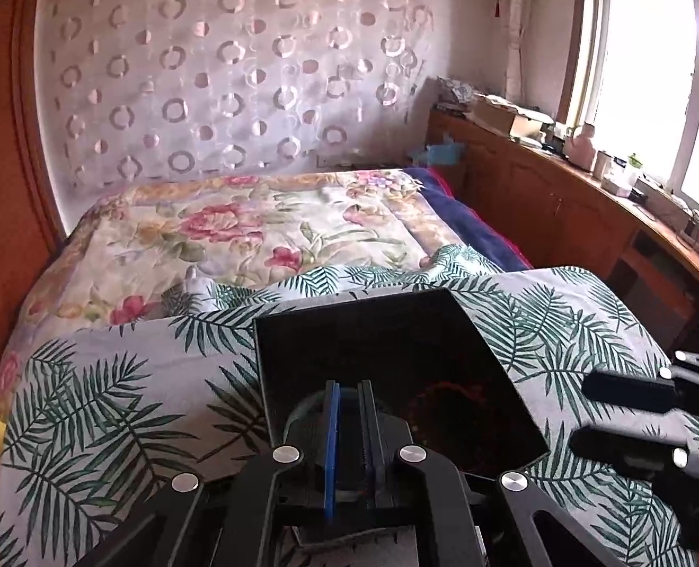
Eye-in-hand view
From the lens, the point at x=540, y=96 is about 150 cm away.
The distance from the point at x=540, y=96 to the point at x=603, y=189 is 91 cm.
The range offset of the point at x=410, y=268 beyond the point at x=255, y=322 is 65 cm.
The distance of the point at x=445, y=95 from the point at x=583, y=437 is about 224 cm.
